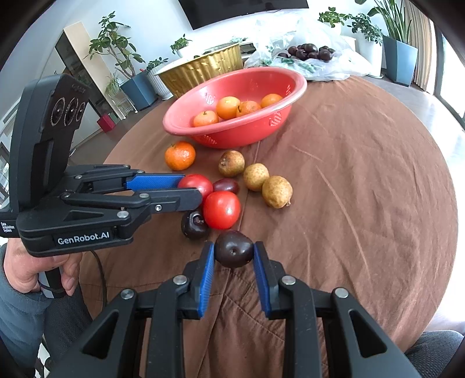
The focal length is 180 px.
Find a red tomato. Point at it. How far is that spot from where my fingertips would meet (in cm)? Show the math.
Where the fingertips would meet: at (234, 251), depth ≈ 12.9 cm
Red tomato: at (221, 206), depth ≈ 14.3 cm
Ahead = object depth − fingertip depth = 14.3 − 12.9 = 1.4 cm
Right of the fingertips ≈ -1.0 cm
Down from the fingertips ≈ -3.3 cm
Distance = √(ahead² + right² + down²) = √(1.4² + (-1.0)² + (-3.3)²) = 3.7 cm
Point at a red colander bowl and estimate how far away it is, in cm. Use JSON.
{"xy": [249, 84], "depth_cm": 25.5}
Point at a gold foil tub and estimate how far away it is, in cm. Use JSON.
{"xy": [183, 78], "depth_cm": 31.0}
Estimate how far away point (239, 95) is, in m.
0.271
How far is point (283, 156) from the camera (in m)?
0.186
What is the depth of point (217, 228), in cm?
15.0
